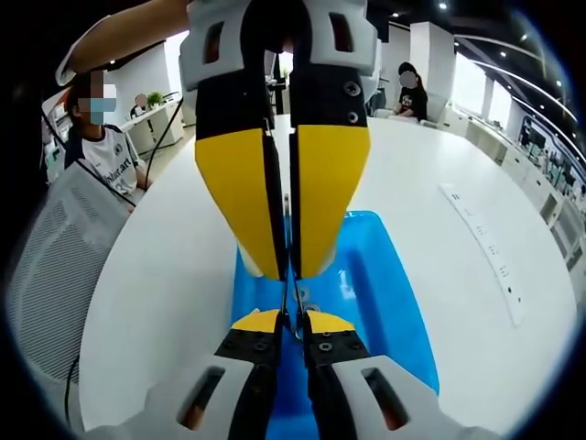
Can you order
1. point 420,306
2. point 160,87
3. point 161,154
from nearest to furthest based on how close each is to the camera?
point 420,306, point 161,154, point 160,87

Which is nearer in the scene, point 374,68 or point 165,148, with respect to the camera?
point 374,68

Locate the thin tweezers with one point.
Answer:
[299, 295]

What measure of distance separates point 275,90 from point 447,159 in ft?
2.495

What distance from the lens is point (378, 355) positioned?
12.0cm

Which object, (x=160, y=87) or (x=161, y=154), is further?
(x=160, y=87)

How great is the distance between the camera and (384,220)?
23.2 centimetres

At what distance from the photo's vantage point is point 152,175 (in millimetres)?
1921

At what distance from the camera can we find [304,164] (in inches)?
1.94

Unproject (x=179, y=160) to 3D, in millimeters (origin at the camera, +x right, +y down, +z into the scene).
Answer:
(-279, -151, 388)

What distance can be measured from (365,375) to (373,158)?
15.01 inches

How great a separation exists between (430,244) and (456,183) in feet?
0.753

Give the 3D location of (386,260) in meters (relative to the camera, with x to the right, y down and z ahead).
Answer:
(0.074, 0.030, 0.141)

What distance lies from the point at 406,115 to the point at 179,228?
6.965 ft

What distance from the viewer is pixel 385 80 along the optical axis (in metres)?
1.183

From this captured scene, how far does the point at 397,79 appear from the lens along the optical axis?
1.332 meters

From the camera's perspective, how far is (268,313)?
3.98 inches

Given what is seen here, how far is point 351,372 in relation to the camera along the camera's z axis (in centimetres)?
4.9
